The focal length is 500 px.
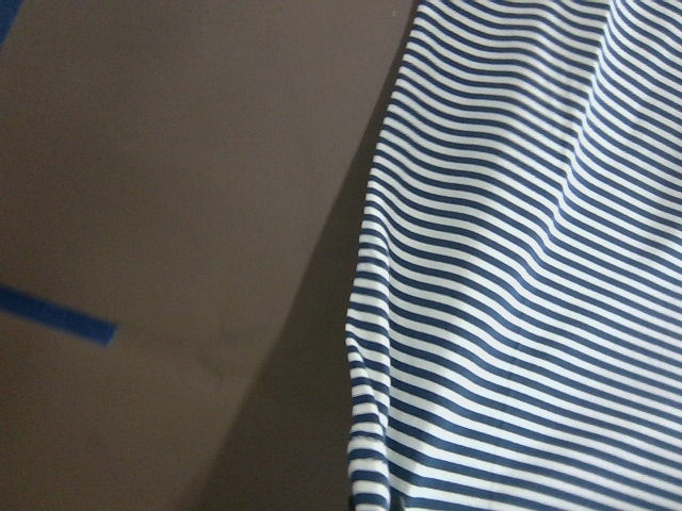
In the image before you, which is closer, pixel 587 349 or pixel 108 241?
pixel 108 241

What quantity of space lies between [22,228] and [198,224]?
7.2cm

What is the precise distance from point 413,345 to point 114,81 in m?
0.174

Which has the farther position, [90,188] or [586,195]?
[586,195]

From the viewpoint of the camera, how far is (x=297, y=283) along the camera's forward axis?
0.220 meters

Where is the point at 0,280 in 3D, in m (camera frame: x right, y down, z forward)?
(-0.142, 0.009, 0.206)

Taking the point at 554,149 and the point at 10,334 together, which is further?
the point at 554,149

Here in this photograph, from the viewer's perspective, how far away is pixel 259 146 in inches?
8.73

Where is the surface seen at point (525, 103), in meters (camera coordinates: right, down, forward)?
(0.089, -0.075, 0.240)

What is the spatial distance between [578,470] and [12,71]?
0.306 m

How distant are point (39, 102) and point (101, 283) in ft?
0.270

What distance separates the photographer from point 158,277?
21.4 cm

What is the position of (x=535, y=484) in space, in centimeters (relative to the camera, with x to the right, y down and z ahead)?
(8.6, 10.1, 22.0)

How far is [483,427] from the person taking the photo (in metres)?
0.217

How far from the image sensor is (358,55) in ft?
0.749

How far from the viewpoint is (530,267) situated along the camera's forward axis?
0.234 m

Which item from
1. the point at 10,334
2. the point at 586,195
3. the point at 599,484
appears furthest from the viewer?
the point at 586,195

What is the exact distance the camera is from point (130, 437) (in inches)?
8.18

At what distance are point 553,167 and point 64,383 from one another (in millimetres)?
241

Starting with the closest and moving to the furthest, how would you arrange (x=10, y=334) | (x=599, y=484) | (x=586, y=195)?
(x=10, y=334)
(x=599, y=484)
(x=586, y=195)

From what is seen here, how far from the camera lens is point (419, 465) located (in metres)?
0.206

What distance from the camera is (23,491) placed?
201 mm

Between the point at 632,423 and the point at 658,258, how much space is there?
0.082 m
